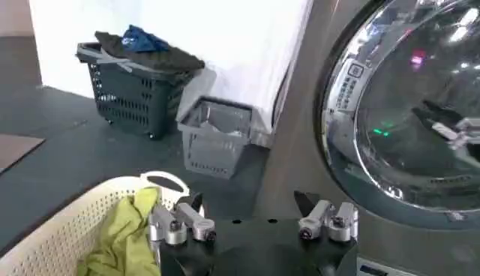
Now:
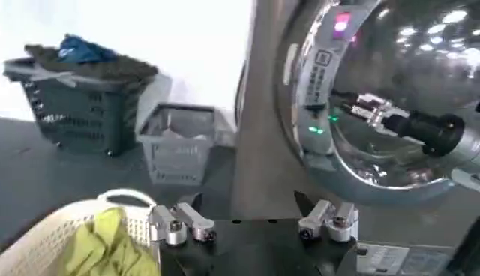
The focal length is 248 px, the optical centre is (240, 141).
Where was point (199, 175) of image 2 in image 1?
[230, 169]
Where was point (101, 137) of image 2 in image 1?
[147, 121]
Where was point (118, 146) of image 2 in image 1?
[160, 131]
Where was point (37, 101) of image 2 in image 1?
[98, 81]
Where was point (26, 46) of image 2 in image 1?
[96, 33]
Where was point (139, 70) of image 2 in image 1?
[187, 63]
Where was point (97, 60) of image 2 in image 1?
[153, 50]
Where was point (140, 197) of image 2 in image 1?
[176, 181]
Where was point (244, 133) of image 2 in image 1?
[280, 134]
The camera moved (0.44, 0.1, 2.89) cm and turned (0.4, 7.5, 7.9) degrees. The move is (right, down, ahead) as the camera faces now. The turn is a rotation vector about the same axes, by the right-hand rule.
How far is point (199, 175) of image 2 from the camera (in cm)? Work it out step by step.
In image 1: (230, 169)
Lens distortion: small
Without the rotation = (230, 169) rotated by (-0.4, -7.5, -7.9) degrees = (201, 175)
Disparity in x = 201 - 199 = 2 px, too small to triangulate
Depth by eye ≈ 99.0 cm
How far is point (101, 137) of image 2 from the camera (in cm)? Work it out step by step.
In image 1: (147, 121)
Lens distortion: small
Without the rotation = (147, 121) rotated by (-0.4, -7.5, -7.9) degrees = (106, 138)
Disparity in x = 106 - 101 = 5 px, too small to triangulate
Depth by eye ≈ 105.8 cm
